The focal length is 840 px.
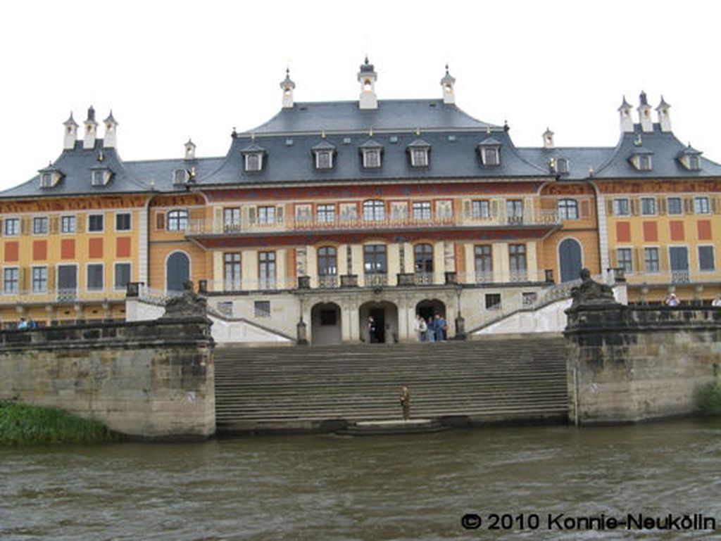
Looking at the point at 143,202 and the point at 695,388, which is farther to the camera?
the point at 143,202

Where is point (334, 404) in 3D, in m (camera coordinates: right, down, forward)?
(-0.82, 4.18, 26.00)

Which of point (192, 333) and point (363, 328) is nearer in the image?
point (192, 333)

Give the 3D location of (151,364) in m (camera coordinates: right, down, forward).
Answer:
(-6.14, 2.78, 24.61)

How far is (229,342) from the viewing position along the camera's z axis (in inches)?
1476

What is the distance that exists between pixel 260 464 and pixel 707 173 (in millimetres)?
38493

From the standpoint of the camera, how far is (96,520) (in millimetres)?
14078

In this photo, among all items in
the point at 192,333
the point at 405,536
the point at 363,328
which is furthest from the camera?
the point at 363,328

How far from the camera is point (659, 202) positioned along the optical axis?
4816 cm

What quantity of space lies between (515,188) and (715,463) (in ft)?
100

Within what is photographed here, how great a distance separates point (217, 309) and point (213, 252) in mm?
6810

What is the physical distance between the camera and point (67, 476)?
1828 cm

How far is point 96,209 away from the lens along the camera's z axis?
48031 millimetres

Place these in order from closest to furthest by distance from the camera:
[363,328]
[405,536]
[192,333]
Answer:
[405,536] → [192,333] → [363,328]

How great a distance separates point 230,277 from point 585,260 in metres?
20.3

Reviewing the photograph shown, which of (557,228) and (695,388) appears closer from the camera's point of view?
(695,388)

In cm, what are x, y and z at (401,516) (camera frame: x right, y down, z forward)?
(67, 400, 1359)

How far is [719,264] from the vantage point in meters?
47.7

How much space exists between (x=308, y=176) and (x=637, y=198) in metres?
19.0

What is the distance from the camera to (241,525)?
13430 millimetres

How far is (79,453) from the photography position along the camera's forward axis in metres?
22.1

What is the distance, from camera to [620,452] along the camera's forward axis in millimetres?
19391

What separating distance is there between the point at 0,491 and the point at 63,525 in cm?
383
